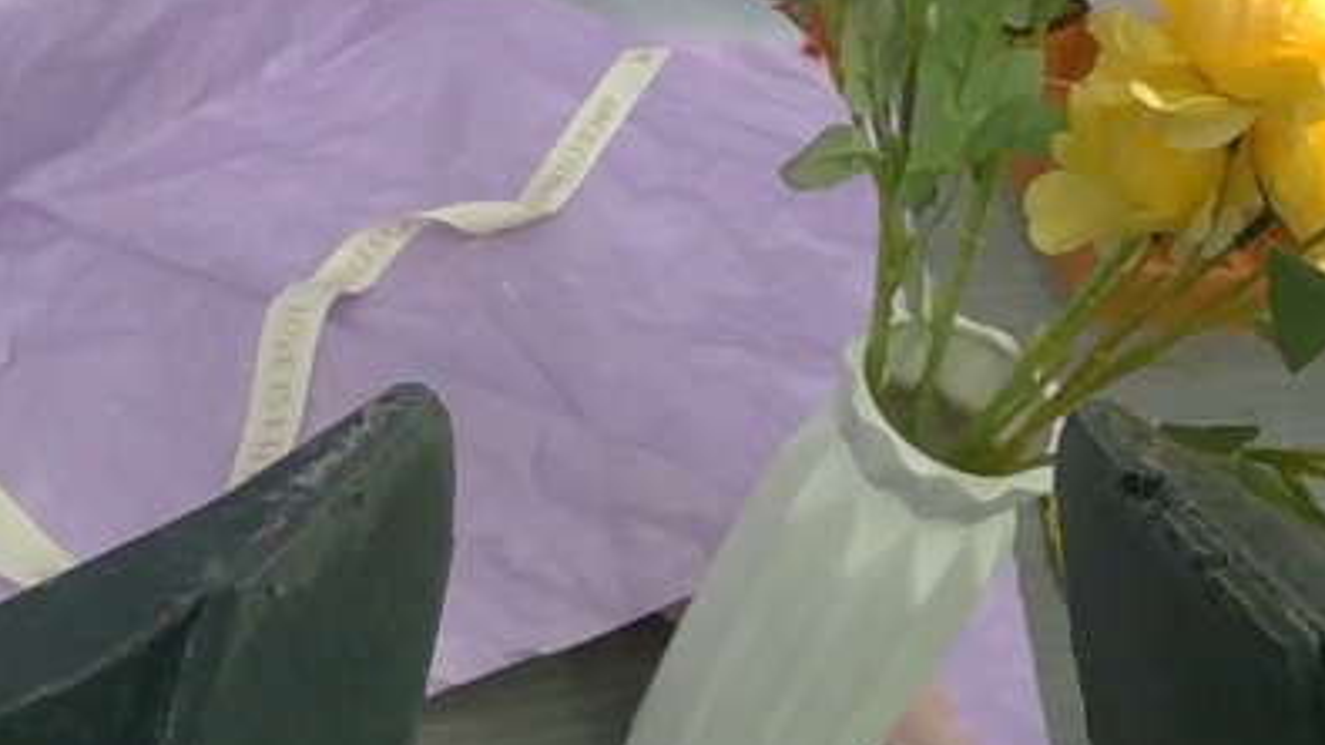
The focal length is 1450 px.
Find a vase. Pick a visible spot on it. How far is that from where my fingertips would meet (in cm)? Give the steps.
Where the fingertips would meet: pixel (747, 413), depth ~ 14.9 cm
Vase: pixel (810, 649), depth ~ 44.2 cm
Ahead = object depth - fingertip depth = 44.2 - 14.9 = 29.3 cm
Right of the fingertips ~ 1.4 cm
Down from the fingertips ~ 10.7 cm
Straight-line distance = sqrt(ahead**2 + right**2 + down**2) = sqrt(29.3**2 + 1.4**2 + 10.7**2) = 31.2 cm
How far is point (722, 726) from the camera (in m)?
0.483
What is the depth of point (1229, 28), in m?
0.254
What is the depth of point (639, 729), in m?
0.531
